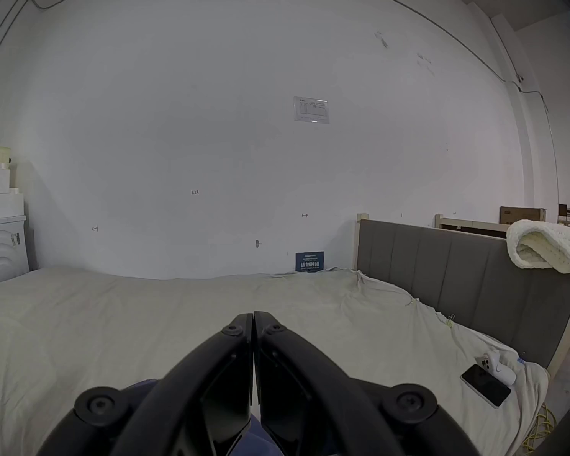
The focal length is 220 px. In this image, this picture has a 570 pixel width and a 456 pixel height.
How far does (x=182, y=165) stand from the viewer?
105.3 centimetres

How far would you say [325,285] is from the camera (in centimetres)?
99.4

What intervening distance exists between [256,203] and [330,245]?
515 mm

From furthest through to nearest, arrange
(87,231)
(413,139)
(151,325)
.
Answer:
1. (413,139)
2. (87,231)
3. (151,325)

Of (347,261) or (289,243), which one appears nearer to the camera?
(289,243)

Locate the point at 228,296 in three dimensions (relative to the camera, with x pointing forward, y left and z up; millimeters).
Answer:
(880, 235, -293)

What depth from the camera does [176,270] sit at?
1.097m

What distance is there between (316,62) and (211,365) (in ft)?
5.239

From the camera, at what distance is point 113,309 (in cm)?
60.9

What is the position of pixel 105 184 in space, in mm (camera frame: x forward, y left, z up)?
(944, 1019, 245)

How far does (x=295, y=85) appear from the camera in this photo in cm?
115.0

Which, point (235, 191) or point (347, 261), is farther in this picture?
point (347, 261)

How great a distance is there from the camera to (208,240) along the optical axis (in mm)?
1130

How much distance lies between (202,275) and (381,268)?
938mm

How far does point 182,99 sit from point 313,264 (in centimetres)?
123.9

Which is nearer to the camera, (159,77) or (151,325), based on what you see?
(151,325)

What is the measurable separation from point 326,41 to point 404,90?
711mm

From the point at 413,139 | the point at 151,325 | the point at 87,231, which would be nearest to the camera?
the point at 151,325

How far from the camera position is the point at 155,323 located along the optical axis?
23.06 inches

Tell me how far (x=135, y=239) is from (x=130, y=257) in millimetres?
117

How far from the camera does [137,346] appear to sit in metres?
0.450

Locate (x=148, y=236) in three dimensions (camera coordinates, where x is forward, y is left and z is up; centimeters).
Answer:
(104.2, 75.2, -5.3)

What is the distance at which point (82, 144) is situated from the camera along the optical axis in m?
0.863
